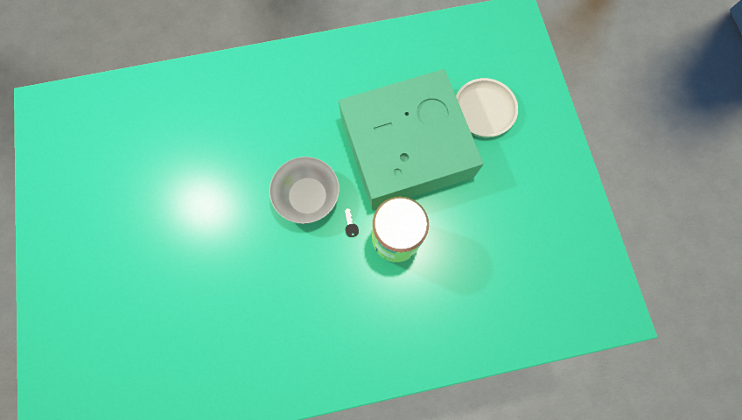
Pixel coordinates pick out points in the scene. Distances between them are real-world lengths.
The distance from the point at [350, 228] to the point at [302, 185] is 0.10 m.
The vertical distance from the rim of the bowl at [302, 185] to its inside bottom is 0.03 m.
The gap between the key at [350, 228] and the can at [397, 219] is 0.02 m.
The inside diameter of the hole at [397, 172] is 0.01 m.
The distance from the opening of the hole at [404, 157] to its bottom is 0.01 m.
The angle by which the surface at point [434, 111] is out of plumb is 90°.
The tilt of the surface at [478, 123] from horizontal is 0°.
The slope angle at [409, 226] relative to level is 0°.
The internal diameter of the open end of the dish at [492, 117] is 0.10 m.
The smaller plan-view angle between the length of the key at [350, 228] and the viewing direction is 13°.
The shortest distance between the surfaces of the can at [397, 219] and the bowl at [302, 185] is 0.06 m.
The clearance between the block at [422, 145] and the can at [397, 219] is 0.02 m.
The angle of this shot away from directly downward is 14°.
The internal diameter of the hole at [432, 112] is 0.05 m.
